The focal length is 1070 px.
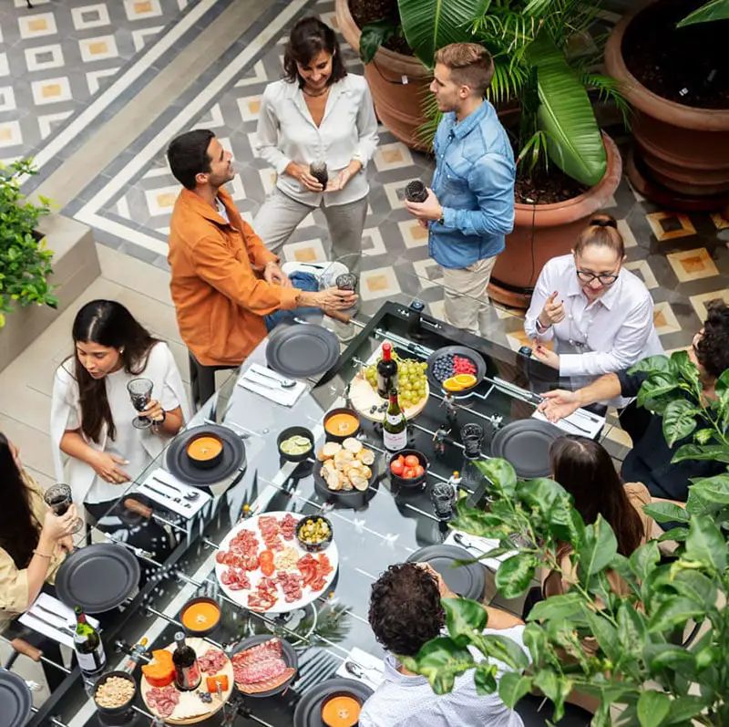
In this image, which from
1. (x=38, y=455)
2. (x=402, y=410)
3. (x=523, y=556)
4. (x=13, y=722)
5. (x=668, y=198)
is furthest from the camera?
(x=668, y=198)

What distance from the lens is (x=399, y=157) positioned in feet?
19.9

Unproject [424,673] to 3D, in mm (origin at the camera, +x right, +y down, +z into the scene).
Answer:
(76, 396, 1371)

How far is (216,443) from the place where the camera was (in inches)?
136

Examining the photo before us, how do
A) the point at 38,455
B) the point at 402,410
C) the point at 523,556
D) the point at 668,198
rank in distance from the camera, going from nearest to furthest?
the point at 523,556 < the point at 402,410 < the point at 38,455 < the point at 668,198

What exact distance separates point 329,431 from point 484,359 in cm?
60

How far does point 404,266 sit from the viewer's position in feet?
17.9

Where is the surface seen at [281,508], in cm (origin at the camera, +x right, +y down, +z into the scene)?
(-26, 45, 331)

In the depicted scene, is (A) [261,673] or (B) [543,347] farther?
(B) [543,347]

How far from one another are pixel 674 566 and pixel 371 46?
4.31m

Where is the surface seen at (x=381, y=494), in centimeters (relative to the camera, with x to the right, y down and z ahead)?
(5, 40, 330)

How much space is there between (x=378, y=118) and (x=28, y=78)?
217cm

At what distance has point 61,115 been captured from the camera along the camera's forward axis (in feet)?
20.7

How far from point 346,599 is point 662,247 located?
3247 mm

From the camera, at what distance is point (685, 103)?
17.8 feet

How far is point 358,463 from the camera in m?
3.31

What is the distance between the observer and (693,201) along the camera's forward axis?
5664mm

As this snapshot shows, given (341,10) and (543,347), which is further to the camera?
(341,10)

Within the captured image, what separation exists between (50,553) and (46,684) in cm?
41

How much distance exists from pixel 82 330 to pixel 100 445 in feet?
1.70

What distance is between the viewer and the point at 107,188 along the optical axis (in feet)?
19.5

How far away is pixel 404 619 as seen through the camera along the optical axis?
8.21ft
